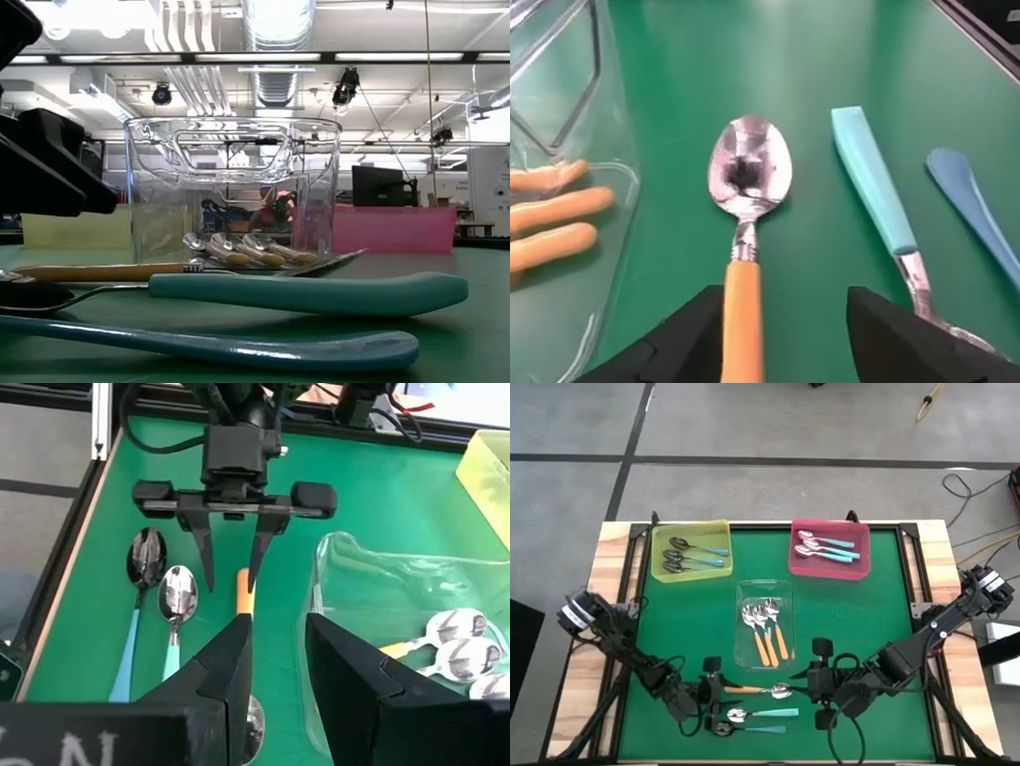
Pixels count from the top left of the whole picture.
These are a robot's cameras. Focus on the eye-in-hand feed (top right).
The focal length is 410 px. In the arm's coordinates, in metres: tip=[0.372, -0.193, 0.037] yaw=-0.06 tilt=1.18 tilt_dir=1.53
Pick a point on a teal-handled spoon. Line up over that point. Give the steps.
Teal-handled spoon: at (885, 203)
Going straight down, the gripper lands at: (783, 376)
Error right in the picture ~ 0.047 m
Error up in the picture ~ 0.070 m
Picture right, in the arm's axes = (cos(yaw), sin(yaw)) = (cos(-0.06), sin(-0.06)) = (0.998, -0.060)
Picture up, in the arm's axes = (-sin(yaw), cos(yaw)) = (0.060, 0.998)
Move = error right * picture right + error up * picture up = 0.047 * (0.998, -0.060) + 0.070 * (0.060, 0.998) = (0.051, 0.067) m
Goal = tip + move = (0.372, -0.193) + (0.051, 0.067) = (0.423, -0.126) m
Distance to move = sqrt(0.051**2 + 0.067**2) = 0.084 m
Lined up before moving (within 0.02 m)? 0.084 >= 0.02, so no
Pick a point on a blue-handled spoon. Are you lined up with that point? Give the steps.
Blue-handled spoon: at (993, 234)
Going straight down, the gripper lands at: (783, 376)
Error right in the picture ~ 0.089 m
Error up in the picture ~ 0.055 m
Picture right, in the arm's axes = (cos(yaw), sin(yaw)) = (cos(-0.06), sin(-0.06)) = (0.998, -0.060)
Picture up, in the arm's axes = (-sin(yaw), cos(yaw)) = (0.060, 0.998)
Move = error right * picture right + error up * picture up = 0.089 * (0.998, -0.060) + 0.055 * (0.060, 0.998) = (0.092, 0.050) m
Goal = tip + move = (0.372, -0.193) + (0.092, 0.050) = (0.464, -0.143) m
Distance to move = sqrt(0.092**2 + 0.050**2) = 0.105 m
Lined up (within 0.02 m)? 0.105 >= 0.02, so no
